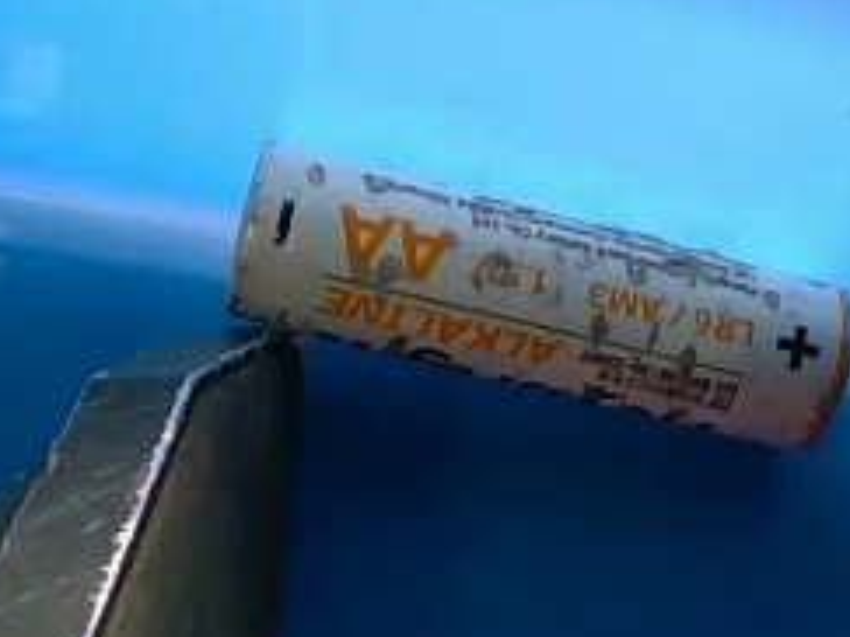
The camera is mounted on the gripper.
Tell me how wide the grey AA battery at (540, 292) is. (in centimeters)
The width across the grey AA battery at (540, 292) works out to 1.2 cm.
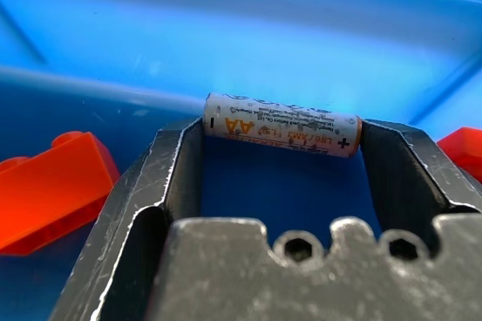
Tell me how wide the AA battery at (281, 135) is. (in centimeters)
The width across the AA battery at (281, 135) works out to 1.2 cm.
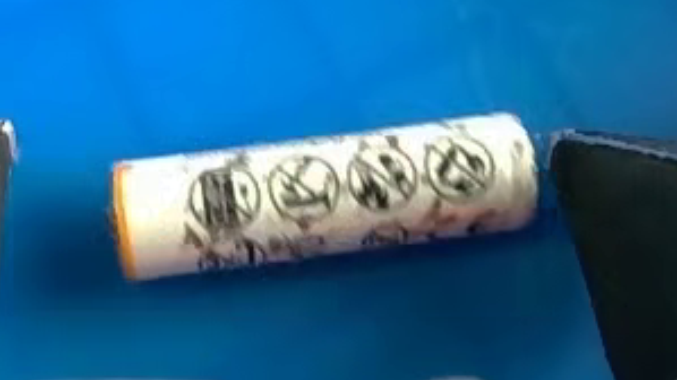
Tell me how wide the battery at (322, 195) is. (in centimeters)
The width across the battery at (322, 195) works out to 1.4 cm.
